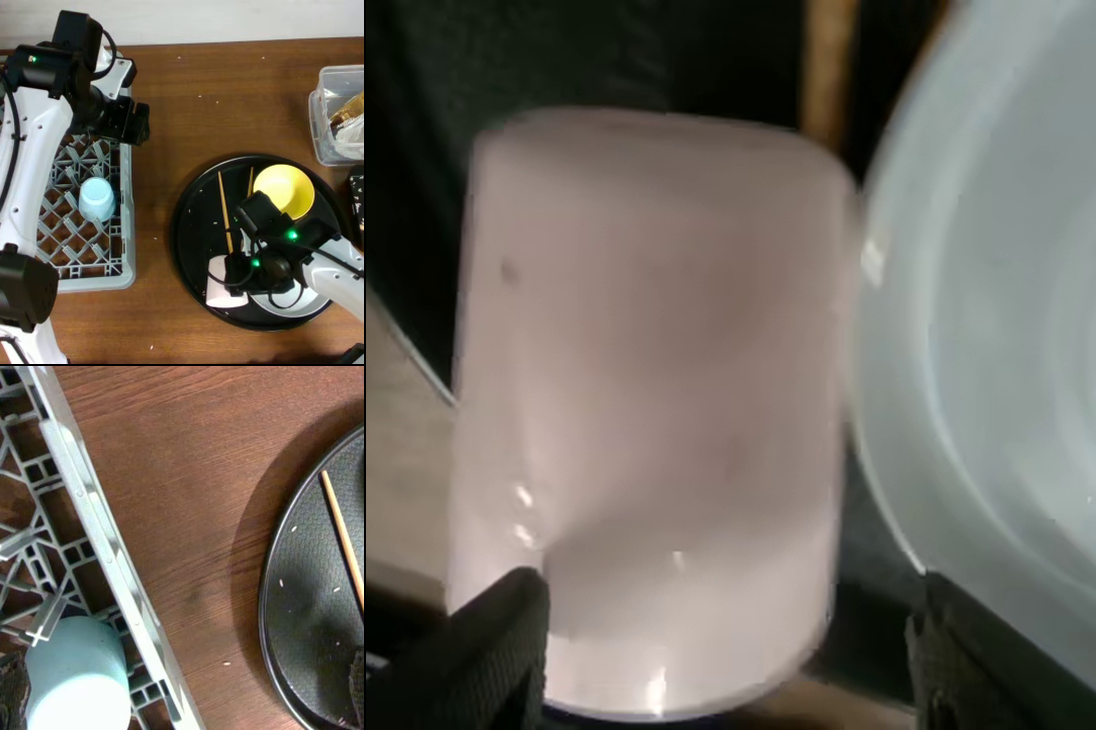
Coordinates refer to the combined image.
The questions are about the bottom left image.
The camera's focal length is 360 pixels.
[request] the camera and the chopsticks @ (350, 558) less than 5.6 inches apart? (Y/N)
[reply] N.
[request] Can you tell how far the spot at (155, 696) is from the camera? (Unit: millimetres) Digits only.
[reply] 309
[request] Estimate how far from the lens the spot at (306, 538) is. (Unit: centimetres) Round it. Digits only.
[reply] 32
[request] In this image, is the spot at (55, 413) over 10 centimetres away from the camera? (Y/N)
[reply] Y.
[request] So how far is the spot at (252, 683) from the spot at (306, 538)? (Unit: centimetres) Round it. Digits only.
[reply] 15
